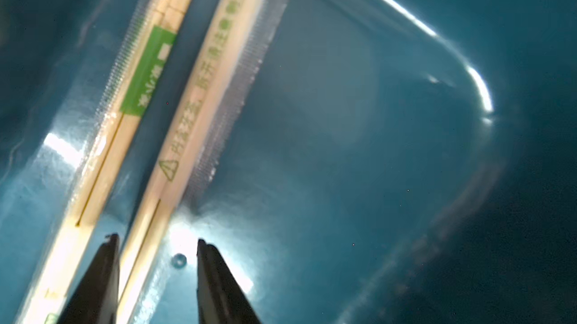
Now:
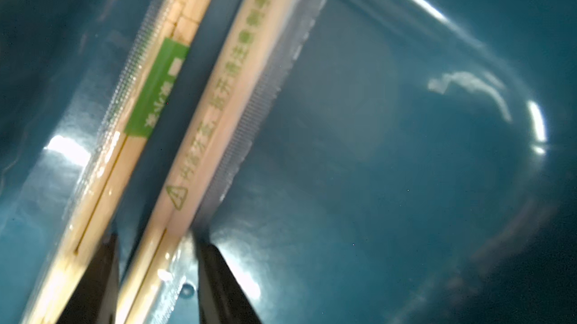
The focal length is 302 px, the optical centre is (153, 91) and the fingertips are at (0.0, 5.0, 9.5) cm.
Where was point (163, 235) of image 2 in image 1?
[158, 204]
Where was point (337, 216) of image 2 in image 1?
[315, 188]
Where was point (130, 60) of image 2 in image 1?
[124, 46]
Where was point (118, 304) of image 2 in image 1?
[119, 276]
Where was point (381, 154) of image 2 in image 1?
[354, 130]
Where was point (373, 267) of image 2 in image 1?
[348, 234]
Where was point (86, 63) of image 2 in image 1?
[84, 52]
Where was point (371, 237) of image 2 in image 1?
[346, 206]
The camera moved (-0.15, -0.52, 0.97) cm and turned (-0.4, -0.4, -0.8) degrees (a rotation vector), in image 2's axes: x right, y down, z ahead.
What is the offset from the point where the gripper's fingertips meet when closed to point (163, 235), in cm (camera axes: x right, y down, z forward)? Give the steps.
In image 1: (158, 204)
Lens distortion: small
Corrected for the turn = (158, 204) rotated by (0.4, 0.4, 0.8) degrees = (159, 202)
Disparity in y = 202 - 235 = -33 px
Pixels from centre = 202 - 91 = 111 px
Depth = (focal length × move down - pixels from centre × move ahead) / disparity = (302 × (-0.52) - 111 × 0.97) / (-33) = (-157.04 - 107.67) / (-33) = -264.71 / (-33) = 8.0 cm
Right of the camera ≈ 0.3 cm
Down from the camera ≈ 3.6 cm
From the fingertips = (right, down, depth) - fingertips = (0.3, 3.6, 8.0) - (0.0, 5.0, 9.5) = (0.3, -1.4, -1.5) cm
Between the fingers? no
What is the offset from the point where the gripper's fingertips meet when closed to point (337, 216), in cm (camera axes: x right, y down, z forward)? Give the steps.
In image 1: (315, 188)
Lens distortion: small
Corrected for the turn = (315, 188) rotated by (0.4, 0.4, 0.8) degrees = (316, 188)
Disparity in y = 188 - 216 = -28 px
Pixels from centre = 188 - 91 = 97 px
Depth = (focal length × move down - pixels from centre × move ahead) / disparity = (302 × (-0.52) - 97 × 0.97) / (-28) = (-157.04 - 94.09) / (-28) = -251.13 / (-28) = 9.0 cm
Right of the camera ≈ 5.5 cm
Down from the camera ≈ 3.5 cm
From the fingertips = (right, down, depth) - fingertips = (5.5, 3.5, 9.0) - (0.0, 5.0, 9.5) = (5.5, -1.5, -0.5) cm
Between the fingers? no
